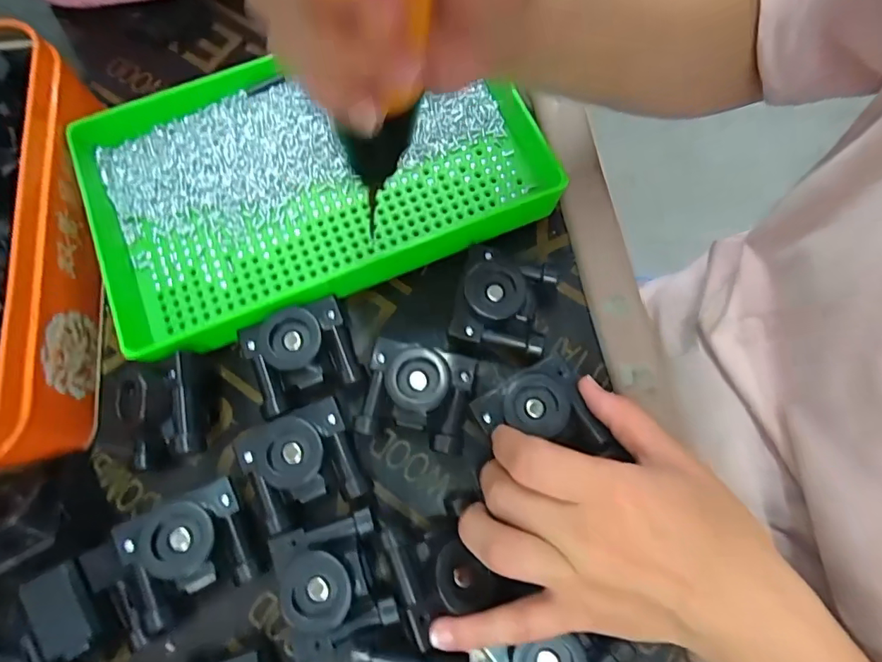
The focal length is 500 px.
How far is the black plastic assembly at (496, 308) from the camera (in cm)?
27.4
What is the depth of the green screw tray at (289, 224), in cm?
29.3
